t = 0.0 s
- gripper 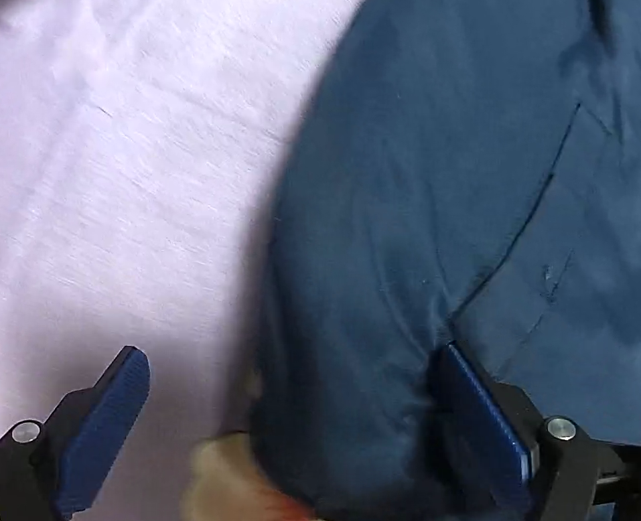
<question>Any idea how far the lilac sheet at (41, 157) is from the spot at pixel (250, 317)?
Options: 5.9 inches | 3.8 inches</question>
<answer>3.8 inches</answer>
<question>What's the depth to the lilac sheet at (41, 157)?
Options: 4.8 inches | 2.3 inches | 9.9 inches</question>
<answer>4.8 inches</answer>
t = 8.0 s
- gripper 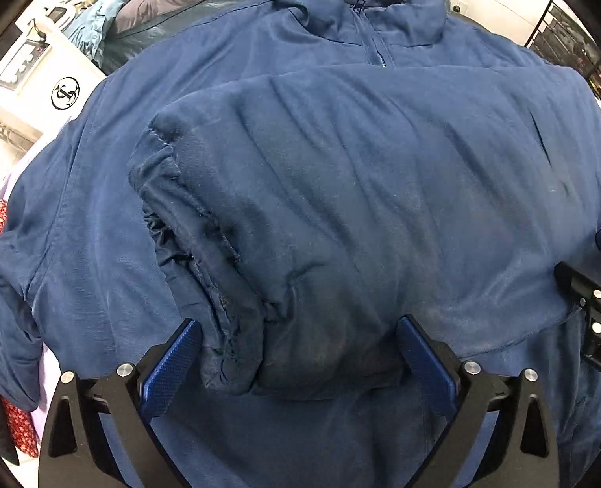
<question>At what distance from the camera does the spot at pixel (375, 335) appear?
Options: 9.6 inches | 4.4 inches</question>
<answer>4.4 inches</answer>
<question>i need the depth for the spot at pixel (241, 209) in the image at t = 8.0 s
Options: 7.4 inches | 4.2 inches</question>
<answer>4.2 inches</answer>
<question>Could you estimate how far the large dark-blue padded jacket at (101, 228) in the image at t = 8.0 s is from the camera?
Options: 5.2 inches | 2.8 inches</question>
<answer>5.2 inches</answer>
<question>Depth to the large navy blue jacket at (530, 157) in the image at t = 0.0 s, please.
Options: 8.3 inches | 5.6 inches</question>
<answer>5.6 inches</answer>
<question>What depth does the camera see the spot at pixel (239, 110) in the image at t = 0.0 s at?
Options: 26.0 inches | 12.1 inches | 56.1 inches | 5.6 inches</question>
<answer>5.6 inches</answer>
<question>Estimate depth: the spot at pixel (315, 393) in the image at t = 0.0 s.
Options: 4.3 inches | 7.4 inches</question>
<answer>4.3 inches</answer>
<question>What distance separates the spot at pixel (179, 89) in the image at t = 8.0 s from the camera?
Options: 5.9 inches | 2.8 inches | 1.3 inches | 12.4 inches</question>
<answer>5.9 inches</answer>
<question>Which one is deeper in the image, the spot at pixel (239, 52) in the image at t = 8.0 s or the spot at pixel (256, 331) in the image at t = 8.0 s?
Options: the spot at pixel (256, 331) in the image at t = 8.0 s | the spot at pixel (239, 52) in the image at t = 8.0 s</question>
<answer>the spot at pixel (239, 52) in the image at t = 8.0 s</answer>
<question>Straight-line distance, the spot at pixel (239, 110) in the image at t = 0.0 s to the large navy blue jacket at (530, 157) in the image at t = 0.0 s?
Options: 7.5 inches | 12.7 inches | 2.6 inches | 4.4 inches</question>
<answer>4.4 inches</answer>
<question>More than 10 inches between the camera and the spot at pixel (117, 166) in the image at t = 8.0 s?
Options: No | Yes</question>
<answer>No</answer>
